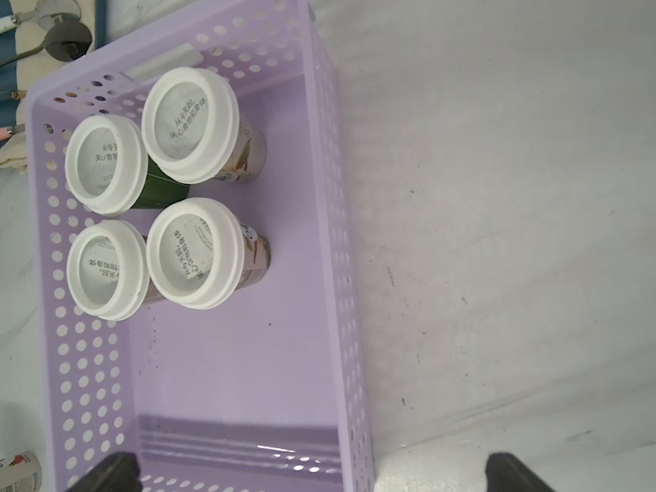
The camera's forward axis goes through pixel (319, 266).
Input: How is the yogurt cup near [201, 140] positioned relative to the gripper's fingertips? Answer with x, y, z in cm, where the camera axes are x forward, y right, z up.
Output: (13.4, -7.0, 12.5)
